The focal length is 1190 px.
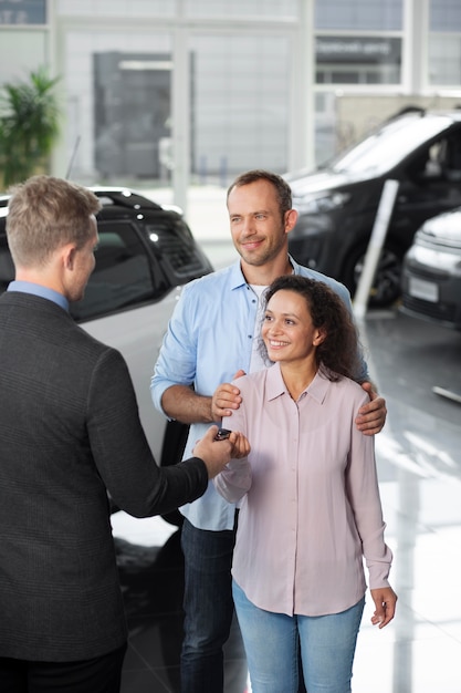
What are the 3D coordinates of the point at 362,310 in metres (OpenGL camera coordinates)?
(1.27, 0.35, -11.47)

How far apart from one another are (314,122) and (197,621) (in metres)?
15.3

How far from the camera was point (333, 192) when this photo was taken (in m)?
11.8

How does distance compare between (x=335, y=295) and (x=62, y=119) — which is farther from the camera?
(x=62, y=119)

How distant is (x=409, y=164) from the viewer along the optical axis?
11.8 m

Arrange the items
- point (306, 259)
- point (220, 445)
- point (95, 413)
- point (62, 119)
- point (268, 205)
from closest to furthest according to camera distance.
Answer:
point (95, 413), point (220, 445), point (268, 205), point (306, 259), point (62, 119)

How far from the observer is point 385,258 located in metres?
11.7

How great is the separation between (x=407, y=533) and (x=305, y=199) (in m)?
6.62

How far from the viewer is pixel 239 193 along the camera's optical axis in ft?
10.6

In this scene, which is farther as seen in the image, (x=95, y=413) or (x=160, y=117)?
(x=160, y=117)

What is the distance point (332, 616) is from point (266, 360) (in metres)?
0.69

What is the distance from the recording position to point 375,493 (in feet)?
9.33

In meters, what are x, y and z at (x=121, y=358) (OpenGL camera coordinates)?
(-0.21, -0.02, -2.31)

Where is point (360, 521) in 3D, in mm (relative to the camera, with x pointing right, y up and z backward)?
(311, -418, -2832)

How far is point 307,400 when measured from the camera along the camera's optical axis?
2.80 meters

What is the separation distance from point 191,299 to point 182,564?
211cm

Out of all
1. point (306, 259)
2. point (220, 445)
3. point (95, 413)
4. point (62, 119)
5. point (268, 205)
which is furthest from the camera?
point (62, 119)

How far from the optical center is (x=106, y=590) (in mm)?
2414

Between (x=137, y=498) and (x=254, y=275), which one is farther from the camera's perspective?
(x=254, y=275)

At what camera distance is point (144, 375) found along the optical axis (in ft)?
16.5

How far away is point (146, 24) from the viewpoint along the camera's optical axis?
17.0 meters

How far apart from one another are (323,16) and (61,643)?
1649 cm

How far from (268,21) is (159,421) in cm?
1337
